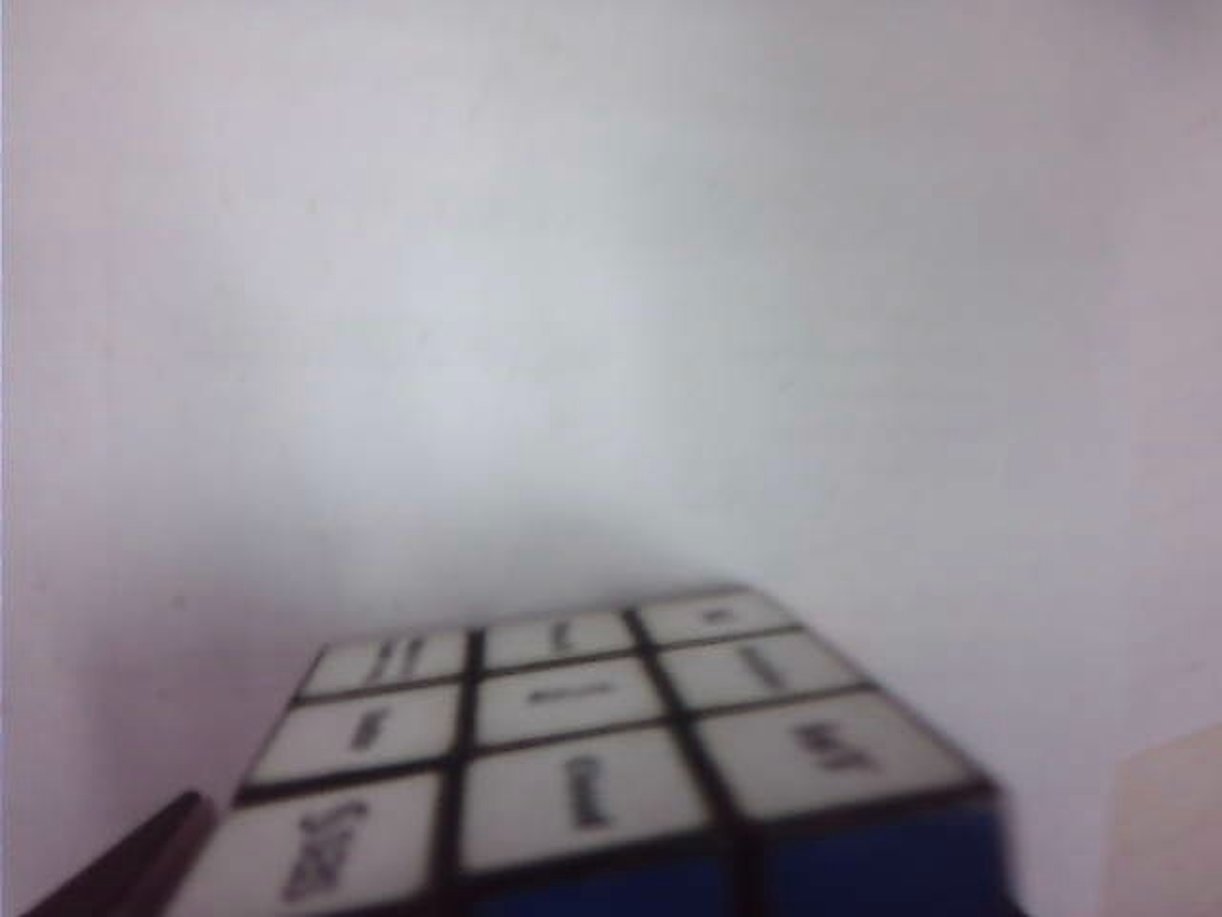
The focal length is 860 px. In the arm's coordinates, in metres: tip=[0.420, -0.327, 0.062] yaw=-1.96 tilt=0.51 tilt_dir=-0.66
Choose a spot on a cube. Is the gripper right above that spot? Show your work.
Cube: pixel (592, 757)
Spot straight below the gripper: (534, 745)
Offset right in the picture ≈ 0.001 m
Offset up in the picture ≈ 0.016 m
Picture right, in the arm's axes = (cos(yaw), sin(yaw)) = (cos(-1.96), sin(-1.96)) = (-0.379, -0.925)
Picture up, in the arm's axes = (-sin(yaw), cos(yaw)) = (0.925, -0.379)
Move = offset right × picture right + offset up × picture up = 0.001 × (-0.379, -0.925) + 0.016 × (0.925, -0.379) = (0.014, -0.007) m
New position = tip + move = (0.420, -0.327) + (0.014, -0.007) = (0.434, -0.334) m
Length of the move = √(0.014² + (-0.007)²) = 0.016 m
Lined up (within 0.02 m)? 0.016 < 0.02, so yes
